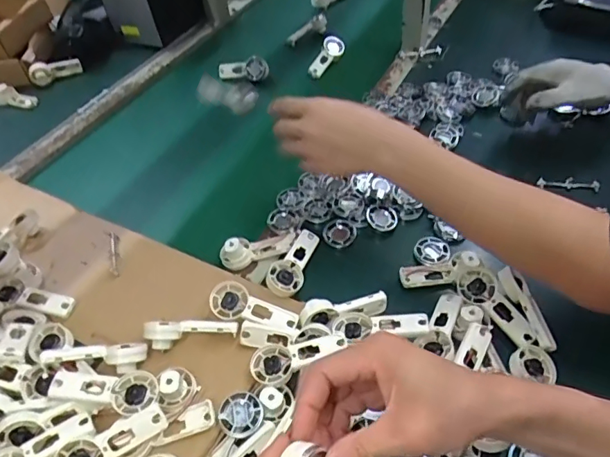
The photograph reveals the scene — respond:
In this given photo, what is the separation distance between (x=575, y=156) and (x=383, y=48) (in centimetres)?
36.7

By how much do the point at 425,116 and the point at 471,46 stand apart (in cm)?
42.7

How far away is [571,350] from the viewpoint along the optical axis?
19.54 inches

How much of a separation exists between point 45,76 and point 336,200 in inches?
25.55

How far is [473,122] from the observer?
728mm

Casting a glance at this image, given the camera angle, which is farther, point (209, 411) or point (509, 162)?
point (509, 162)

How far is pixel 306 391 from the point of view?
33.3 centimetres

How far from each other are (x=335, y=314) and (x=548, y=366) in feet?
0.680

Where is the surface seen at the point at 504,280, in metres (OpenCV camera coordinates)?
(0.210, 0.054, 0.517)

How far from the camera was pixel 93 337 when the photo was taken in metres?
0.522

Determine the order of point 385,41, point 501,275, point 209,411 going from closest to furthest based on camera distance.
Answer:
point 209,411, point 501,275, point 385,41

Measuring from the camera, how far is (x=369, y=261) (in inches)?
23.69

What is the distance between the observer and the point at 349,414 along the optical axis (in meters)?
0.376

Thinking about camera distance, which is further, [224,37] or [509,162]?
[224,37]

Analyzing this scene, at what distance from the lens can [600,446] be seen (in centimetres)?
34.2

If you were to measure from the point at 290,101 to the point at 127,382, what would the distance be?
331 millimetres

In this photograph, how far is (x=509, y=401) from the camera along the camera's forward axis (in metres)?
0.333

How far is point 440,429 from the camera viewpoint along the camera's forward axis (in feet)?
1.002

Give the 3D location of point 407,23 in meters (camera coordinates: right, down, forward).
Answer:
(0.175, -0.349, 0.839)

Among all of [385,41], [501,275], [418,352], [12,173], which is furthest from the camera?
[385,41]

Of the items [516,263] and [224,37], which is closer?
[516,263]

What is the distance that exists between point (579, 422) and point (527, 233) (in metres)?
0.162

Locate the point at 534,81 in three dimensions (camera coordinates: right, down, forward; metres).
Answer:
(0.304, -0.195, 0.651)
